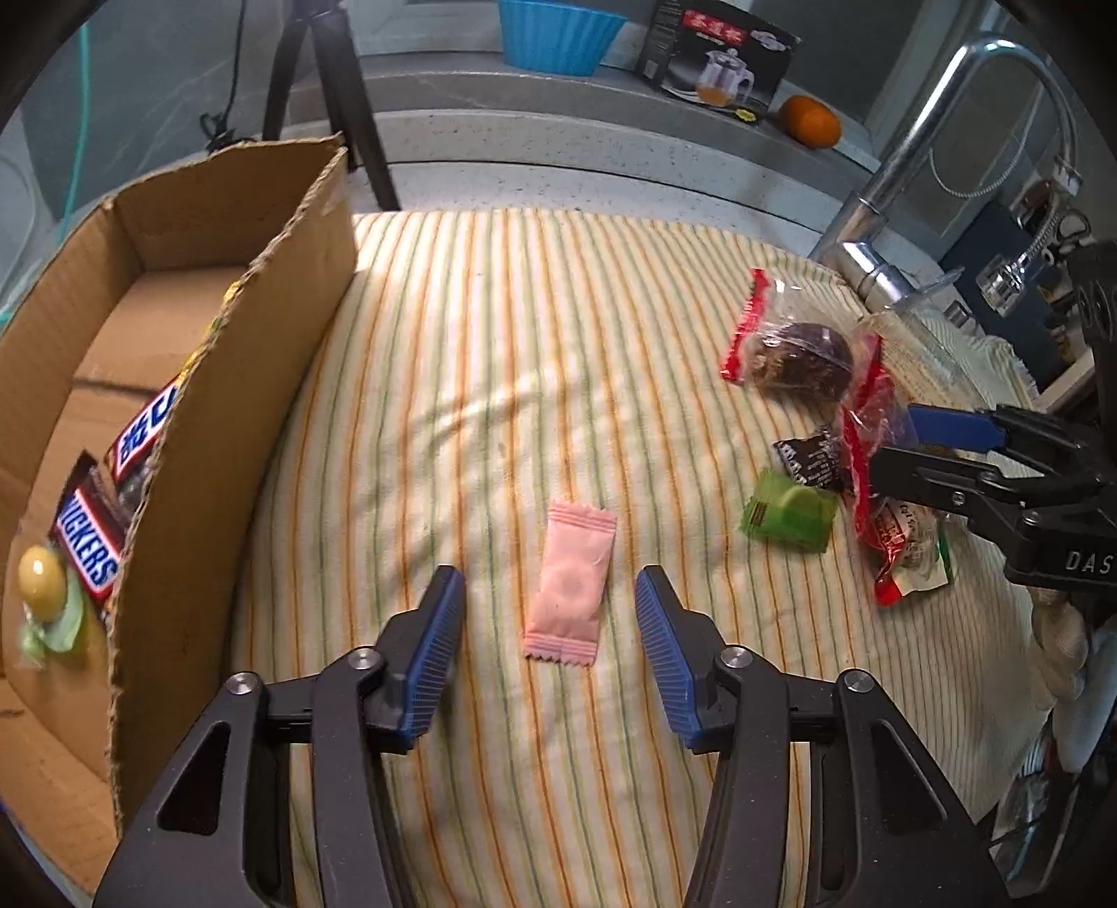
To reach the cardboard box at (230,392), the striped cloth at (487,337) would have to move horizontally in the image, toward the left.
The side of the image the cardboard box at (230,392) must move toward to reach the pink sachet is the right.
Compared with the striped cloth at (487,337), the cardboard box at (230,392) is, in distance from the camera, closer.
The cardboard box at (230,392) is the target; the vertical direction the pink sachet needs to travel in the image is up.
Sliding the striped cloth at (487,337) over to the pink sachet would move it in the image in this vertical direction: down.
